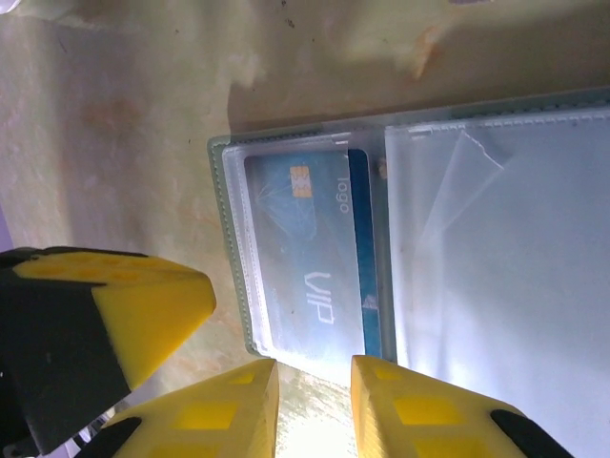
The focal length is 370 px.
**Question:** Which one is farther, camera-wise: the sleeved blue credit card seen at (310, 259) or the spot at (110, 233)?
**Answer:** The spot at (110, 233)

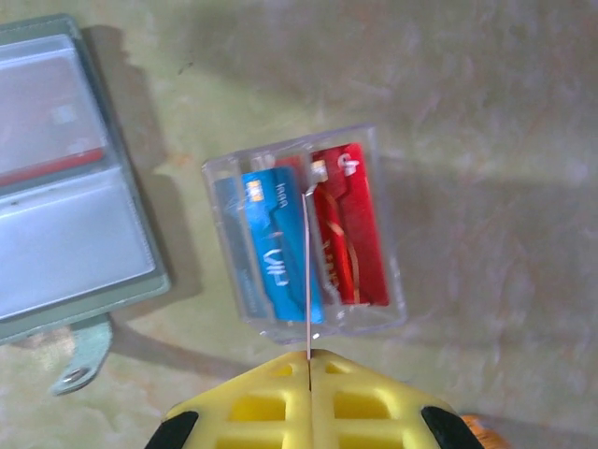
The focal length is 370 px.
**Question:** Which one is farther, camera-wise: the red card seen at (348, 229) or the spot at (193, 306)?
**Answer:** The spot at (193, 306)

